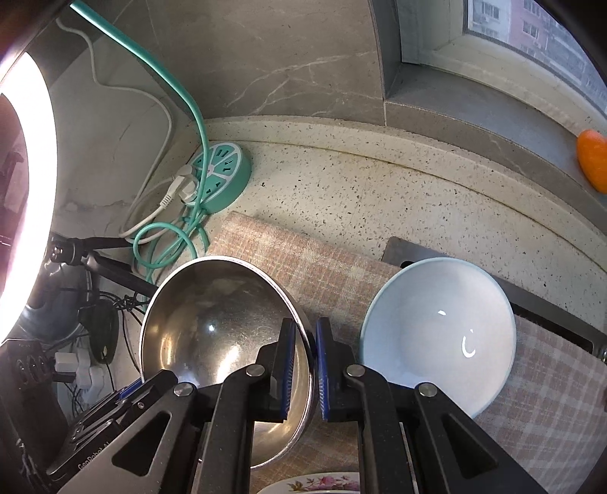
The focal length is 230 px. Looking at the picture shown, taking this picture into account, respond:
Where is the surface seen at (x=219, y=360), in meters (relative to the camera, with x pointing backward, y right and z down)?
(-0.167, -0.068, 0.077)

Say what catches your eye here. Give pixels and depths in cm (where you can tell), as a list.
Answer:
- orange (594, 160)
- floral plate (323, 485)
- mat (323, 266): 21.5 cm
- ring light (23, 190)
- steel bowl (213, 319): 17.4 cm
- light blue bowl (436, 334): 14.6 cm

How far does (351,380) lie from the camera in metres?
0.075

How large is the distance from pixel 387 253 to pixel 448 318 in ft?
0.336

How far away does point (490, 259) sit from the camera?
196mm

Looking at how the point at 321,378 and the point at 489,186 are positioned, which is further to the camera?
the point at 489,186

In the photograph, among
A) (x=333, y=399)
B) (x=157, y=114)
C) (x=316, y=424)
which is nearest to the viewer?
(x=333, y=399)

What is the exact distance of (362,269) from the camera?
0.203 meters

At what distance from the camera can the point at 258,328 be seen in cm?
16.1

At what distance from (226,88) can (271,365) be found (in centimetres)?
34.2

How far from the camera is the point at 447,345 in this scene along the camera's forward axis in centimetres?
14.2

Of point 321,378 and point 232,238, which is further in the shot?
point 232,238

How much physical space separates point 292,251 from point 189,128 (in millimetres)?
346

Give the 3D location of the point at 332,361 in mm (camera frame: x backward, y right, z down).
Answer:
(-86, 11, 38)

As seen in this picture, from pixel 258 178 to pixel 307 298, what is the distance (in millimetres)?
195

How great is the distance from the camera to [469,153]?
18.5cm

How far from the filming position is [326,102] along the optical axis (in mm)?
225

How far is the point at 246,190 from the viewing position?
1.019 feet
